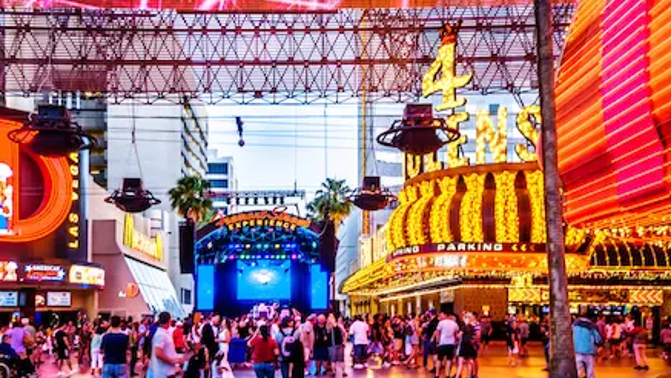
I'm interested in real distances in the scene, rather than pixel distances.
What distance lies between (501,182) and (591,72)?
16561 mm

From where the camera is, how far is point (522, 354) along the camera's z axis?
34524 millimetres

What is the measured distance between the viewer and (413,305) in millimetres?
55815

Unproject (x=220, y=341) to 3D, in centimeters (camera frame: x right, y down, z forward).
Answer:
(-251, 333, 2082)

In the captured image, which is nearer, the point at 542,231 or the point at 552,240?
the point at 552,240

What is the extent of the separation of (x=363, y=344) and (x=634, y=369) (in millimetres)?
7577

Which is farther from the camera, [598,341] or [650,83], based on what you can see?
[598,341]

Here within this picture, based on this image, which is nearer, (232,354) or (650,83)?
(650,83)

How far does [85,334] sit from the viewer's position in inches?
1363

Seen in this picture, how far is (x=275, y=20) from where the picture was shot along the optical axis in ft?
119

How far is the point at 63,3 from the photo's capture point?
1199 inches

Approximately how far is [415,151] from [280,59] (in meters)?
12.3

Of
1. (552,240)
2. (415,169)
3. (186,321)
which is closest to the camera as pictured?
(552,240)

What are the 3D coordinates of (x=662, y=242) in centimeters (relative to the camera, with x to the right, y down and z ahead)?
(849, 138, 2534)

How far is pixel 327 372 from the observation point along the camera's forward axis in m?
25.8

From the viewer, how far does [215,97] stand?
36729mm

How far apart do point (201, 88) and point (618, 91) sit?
23697 mm

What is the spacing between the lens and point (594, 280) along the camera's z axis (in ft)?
136

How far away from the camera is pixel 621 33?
57.9 feet

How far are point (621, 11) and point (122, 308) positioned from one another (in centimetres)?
4248

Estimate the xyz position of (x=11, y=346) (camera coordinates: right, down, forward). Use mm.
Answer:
(-8433, 4094, 24633)

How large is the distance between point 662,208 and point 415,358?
1398cm

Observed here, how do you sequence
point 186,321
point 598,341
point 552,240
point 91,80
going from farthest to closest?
1. point 91,80
2. point 186,321
3. point 598,341
4. point 552,240
